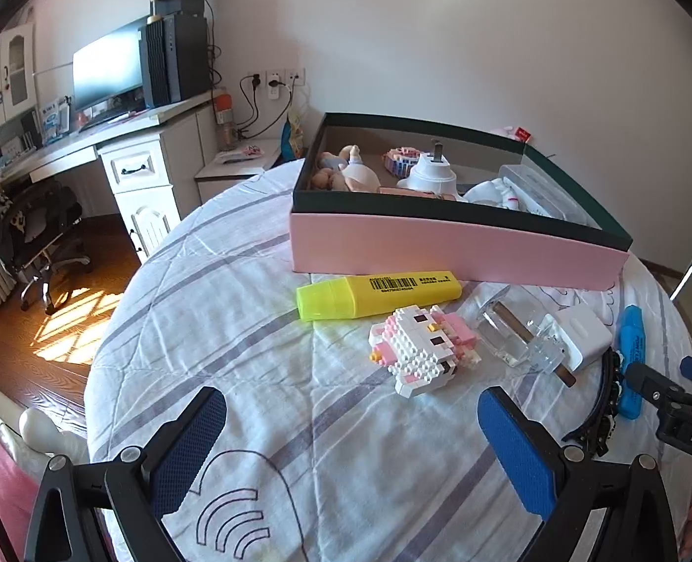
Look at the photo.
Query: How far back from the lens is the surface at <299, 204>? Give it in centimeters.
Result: 17.1 cm
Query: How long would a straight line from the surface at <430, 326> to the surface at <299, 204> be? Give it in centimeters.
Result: 9.9 cm
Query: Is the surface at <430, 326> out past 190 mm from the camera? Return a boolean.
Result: false
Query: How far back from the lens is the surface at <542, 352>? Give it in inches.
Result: 5.5 in
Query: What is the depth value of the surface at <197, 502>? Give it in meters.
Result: 0.089 m
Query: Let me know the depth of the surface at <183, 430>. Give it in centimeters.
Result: 7.4 cm
